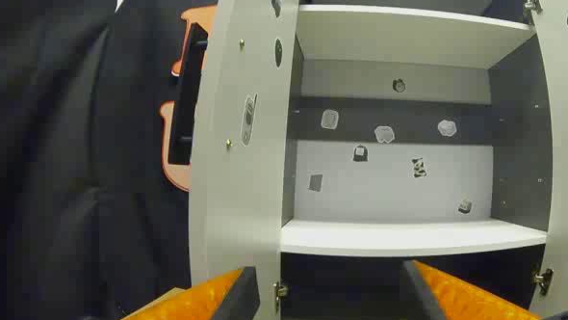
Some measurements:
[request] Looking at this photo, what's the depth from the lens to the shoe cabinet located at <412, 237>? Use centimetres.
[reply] 52.3 cm
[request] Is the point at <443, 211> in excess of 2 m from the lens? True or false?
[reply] false
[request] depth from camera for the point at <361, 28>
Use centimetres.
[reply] 57.0 cm
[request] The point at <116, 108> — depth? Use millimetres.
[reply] 958 mm
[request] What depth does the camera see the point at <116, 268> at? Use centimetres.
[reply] 94.6 cm
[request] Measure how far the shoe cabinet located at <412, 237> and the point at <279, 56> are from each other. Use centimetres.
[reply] 42.7 cm
